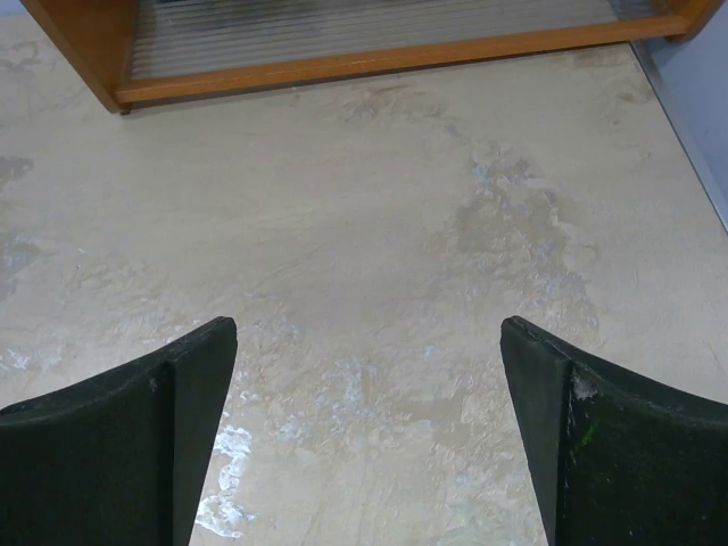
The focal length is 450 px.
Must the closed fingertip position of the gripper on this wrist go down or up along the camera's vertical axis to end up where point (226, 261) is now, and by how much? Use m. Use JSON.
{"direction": "up", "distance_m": 0.028}

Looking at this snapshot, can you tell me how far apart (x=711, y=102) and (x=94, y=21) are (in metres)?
0.488

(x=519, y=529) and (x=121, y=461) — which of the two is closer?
(x=121, y=461)

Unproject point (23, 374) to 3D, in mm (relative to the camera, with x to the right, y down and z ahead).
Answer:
(-229, 63, 290)

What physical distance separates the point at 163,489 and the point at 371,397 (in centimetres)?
18.4

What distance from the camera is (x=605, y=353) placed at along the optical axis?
27.7 centimetres

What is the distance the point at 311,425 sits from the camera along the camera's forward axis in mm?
270

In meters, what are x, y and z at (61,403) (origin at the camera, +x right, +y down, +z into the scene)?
(-0.055, 0.022, 0.078)

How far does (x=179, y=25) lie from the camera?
40.7 centimetres

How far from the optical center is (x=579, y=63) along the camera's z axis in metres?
0.368

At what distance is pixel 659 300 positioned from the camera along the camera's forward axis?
0.288 m

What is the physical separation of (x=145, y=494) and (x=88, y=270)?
0.280 meters

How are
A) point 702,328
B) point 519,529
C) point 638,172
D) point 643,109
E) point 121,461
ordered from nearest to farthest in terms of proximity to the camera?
point 121,461 < point 519,529 < point 702,328 < point 638,172 < point 643,109

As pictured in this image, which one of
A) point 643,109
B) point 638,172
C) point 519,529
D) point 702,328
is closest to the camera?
point 519,529

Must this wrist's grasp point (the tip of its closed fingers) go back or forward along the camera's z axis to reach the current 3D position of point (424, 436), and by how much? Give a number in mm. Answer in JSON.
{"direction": "forward", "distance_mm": 115}

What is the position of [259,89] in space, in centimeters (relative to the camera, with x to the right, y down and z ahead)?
(-9.3, -15.8, 37.1)

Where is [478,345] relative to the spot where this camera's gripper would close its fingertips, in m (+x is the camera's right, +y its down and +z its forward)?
(0.069, 0.026, 0.133)

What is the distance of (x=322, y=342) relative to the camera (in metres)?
0.289

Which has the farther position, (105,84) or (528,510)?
(105,84)

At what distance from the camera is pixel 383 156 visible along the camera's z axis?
1.121 ft

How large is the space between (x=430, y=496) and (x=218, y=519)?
4.78 inches

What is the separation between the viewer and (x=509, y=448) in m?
0.259

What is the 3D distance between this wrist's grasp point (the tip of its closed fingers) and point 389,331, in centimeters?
14.1

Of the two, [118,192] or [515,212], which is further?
[118,192]

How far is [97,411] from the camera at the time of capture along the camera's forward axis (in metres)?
0.075

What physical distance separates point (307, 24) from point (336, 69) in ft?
0.254

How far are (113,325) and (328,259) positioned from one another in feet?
0.499
